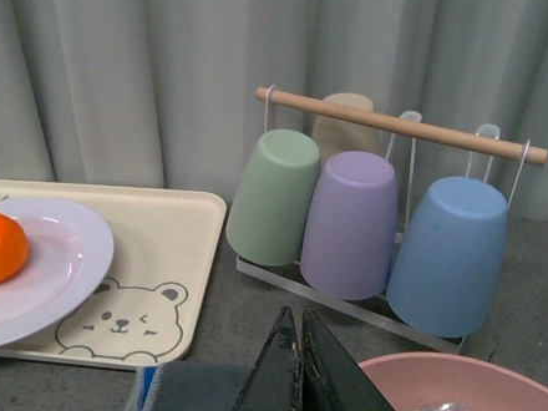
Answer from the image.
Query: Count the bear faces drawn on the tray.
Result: One bear face
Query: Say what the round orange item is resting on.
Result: It is resting on a pale plate.
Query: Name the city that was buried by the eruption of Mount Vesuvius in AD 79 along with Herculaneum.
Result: The city was Pompeii.
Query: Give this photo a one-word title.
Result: Tableware
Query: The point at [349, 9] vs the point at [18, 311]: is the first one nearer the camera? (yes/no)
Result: no
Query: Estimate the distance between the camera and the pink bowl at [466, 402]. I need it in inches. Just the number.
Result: 12.3
